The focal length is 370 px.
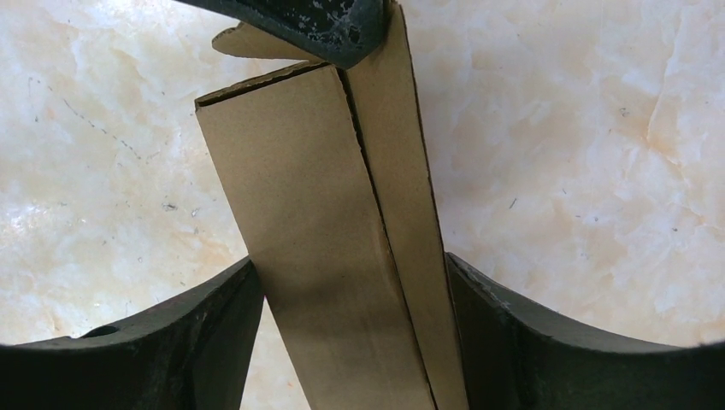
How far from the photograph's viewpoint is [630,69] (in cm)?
21.1

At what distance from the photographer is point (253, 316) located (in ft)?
0.419

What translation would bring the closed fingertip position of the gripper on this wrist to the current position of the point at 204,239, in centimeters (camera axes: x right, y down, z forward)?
(-9.1, -0.1, 7.4)

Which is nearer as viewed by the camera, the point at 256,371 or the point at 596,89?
the point at 596,89

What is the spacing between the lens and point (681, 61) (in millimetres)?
212

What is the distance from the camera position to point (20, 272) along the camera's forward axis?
222 mm

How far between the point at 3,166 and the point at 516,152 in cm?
29.5

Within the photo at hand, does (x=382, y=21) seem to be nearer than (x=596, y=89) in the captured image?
Yes

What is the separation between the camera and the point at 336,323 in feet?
0.404

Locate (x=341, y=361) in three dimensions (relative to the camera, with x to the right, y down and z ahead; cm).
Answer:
(-0.7, 5.3, 12.7)

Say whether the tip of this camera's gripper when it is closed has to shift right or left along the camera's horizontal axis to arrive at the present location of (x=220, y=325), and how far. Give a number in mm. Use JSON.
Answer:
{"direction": "left", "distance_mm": 33}

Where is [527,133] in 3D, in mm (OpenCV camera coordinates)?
(97, -44, 217)

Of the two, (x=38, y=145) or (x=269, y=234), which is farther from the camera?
(x=38, y=145)

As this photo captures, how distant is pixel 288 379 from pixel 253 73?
195 mm

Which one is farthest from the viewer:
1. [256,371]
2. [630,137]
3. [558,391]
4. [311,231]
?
[256,371]

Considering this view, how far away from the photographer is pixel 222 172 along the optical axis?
111mm

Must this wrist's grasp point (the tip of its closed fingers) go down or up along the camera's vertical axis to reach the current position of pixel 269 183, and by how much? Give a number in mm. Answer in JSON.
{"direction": "up", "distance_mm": 28}

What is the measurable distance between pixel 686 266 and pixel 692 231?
25 millimetres

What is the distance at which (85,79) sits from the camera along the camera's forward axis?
0.652 ft

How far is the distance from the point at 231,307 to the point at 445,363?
0.227ft

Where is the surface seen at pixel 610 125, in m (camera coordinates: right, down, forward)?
(0.148, -0.049, 0.218)

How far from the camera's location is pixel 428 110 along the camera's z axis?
0.211 metres

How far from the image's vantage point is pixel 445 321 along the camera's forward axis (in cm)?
11.4

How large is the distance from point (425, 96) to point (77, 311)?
0.251 metres

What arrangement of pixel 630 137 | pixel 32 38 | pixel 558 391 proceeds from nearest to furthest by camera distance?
pixel 558 391
pixel 32 38
pixel 630 137

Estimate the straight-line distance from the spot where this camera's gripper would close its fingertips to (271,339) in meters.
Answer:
0.125

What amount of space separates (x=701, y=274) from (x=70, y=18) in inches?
16.12
